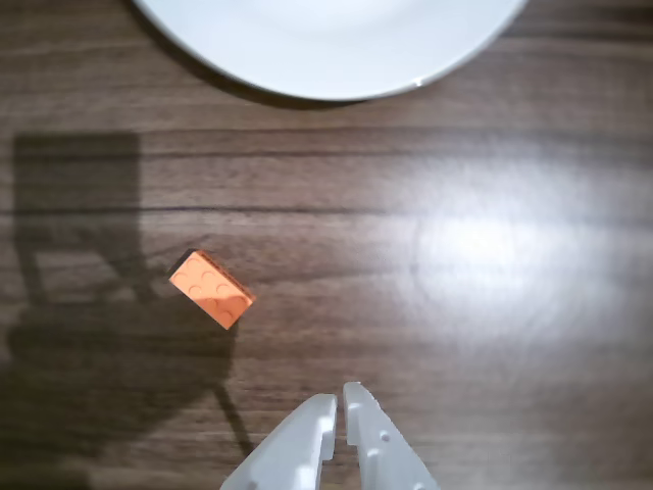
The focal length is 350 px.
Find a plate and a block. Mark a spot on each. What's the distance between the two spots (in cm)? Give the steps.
Plate: pixel (322, 50), depth ≈ 15.7 cm
Block: pixel (214, 290), depth ≈ 16.1 cm
Gap in the image plane ≈ 11.7 cm
Depth gap = 16.1 − 15.7 = 0.4 cm
Total distance = √(gap in the image plane² + depth gap²) = √(11.7² + 0.4²) = 11.7 cm
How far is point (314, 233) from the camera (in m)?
0.171
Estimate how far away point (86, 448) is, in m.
0.172
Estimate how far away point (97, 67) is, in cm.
17.4
